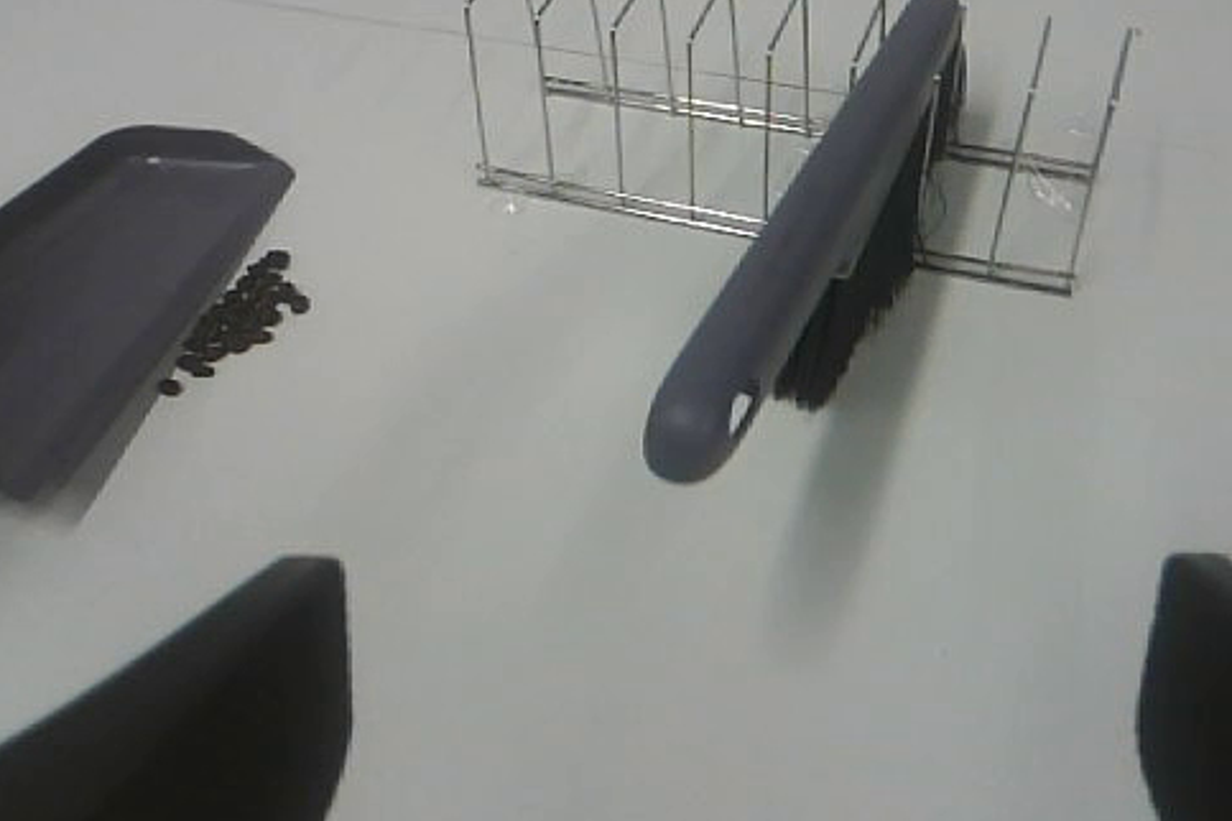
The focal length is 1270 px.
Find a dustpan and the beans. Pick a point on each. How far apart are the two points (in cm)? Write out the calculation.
Dustpan: pixel (85, 271), depth ≈ 59.9 cm
Beans: pixel (238, 309), depth ≈ 58.5 cm
Gap across the image ≈ 7.8 cm
Depth gap = 59.9 − 58.5 = 1.4 cm
Straight-line distance = √(gap across the image² + depth gap²) = √(7.8² + 1.4²) = 7.9 cm
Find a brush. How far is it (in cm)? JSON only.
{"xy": [812, 233], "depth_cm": 45.1}
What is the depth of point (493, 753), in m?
0.451
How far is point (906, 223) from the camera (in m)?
0.586
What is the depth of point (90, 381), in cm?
55.7
